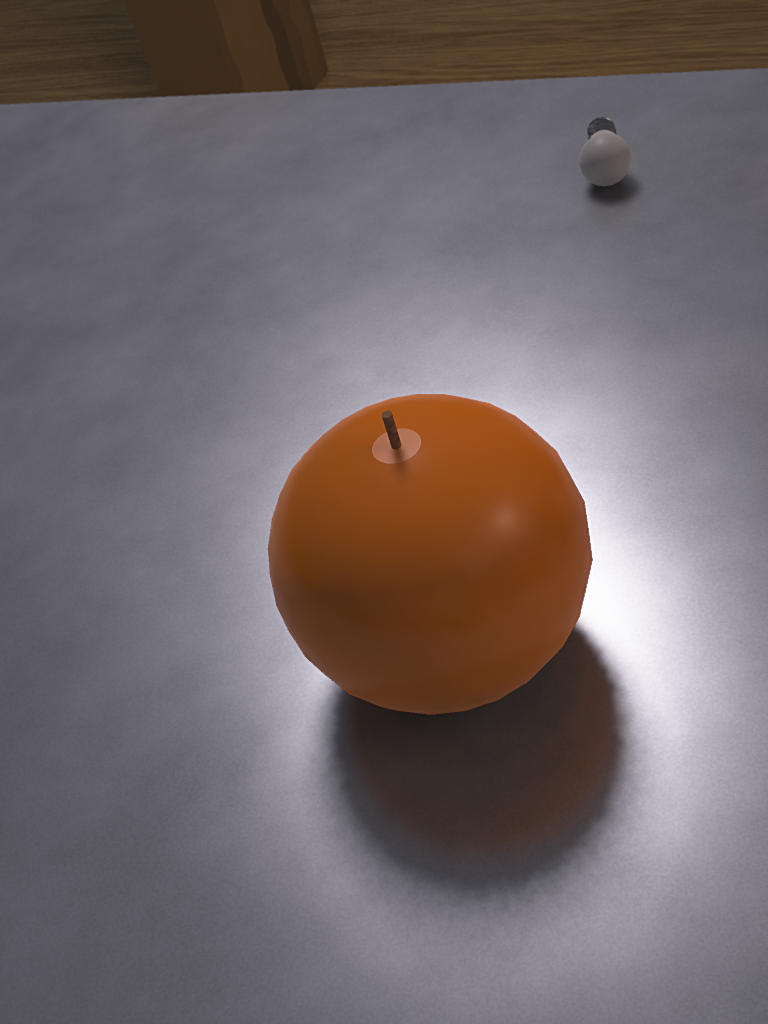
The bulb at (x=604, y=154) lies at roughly 17.9 inches from the camera.
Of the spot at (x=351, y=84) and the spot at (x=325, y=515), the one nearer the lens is the spot at (x=325, y=515).
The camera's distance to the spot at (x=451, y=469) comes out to 10.4 inches.
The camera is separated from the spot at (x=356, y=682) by 10.9 inches.
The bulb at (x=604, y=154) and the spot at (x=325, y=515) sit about 10.1 inches from each other.
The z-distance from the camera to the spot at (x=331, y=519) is 10.5 inches.
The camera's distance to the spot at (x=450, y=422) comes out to 10.8 inches.
